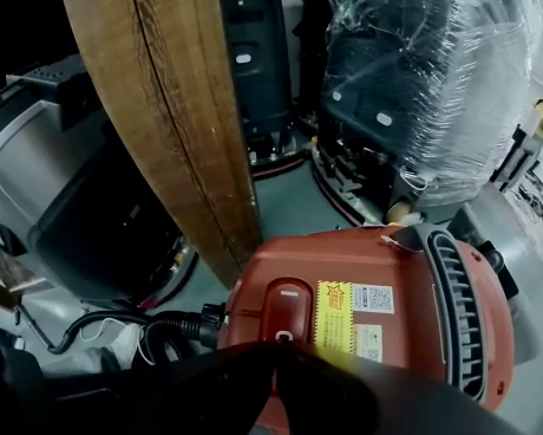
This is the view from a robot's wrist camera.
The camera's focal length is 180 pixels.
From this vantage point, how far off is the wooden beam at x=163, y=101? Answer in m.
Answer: 0.183m
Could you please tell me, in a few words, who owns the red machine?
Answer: Can't tell from the photo.
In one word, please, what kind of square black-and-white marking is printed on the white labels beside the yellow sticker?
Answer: QR
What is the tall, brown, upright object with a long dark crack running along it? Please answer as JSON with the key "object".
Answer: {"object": "wooden beam"}
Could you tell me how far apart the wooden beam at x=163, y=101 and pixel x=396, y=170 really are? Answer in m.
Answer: 0.626m
